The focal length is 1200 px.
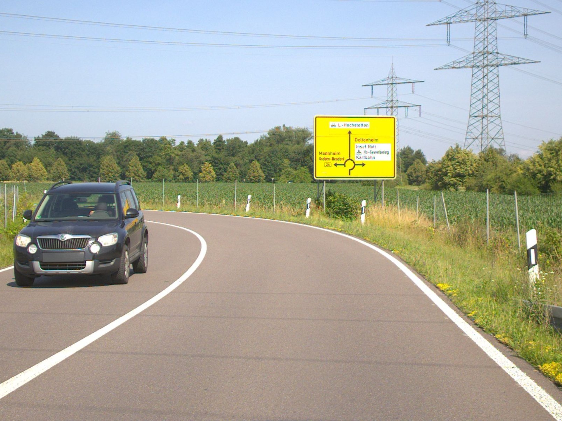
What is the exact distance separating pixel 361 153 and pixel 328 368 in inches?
1576

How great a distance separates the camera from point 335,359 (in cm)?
1062

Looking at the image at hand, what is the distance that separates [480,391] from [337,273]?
1149 centimetres

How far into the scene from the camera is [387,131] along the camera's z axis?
50.0 meters

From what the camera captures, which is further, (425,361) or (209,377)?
(425,361)

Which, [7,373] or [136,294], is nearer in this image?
[7,373]

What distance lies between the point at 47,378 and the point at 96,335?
2664mm

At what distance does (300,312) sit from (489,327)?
271 cm

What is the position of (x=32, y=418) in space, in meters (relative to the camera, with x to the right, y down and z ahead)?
(-1.63, 1.35, 7.87)

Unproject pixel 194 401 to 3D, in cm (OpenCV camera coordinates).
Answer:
(-61, 135, 856)

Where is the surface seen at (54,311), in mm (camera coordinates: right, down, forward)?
(-2793, 1235, 14861)

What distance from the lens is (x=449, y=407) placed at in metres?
8.33

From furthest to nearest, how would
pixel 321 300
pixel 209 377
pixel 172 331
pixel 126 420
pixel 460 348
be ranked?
1. pixel 321 300
2. pixel 172 331
3. pixel 460 348
4. pixel 209 377
5. pixel 126 420

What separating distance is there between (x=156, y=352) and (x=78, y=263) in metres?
8.64

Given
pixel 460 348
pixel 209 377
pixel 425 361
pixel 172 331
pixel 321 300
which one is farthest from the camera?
pixel 321 300

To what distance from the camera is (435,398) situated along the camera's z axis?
866 centimetres

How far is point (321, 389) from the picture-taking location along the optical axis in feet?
29.9

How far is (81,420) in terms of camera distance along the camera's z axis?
7.87 m

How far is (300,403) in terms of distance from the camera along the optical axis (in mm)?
8451

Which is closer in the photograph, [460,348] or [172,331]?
[460,348]

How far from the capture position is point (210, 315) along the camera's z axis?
14.3m

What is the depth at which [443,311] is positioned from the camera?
14.6 metres

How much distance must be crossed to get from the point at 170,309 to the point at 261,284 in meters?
3.96
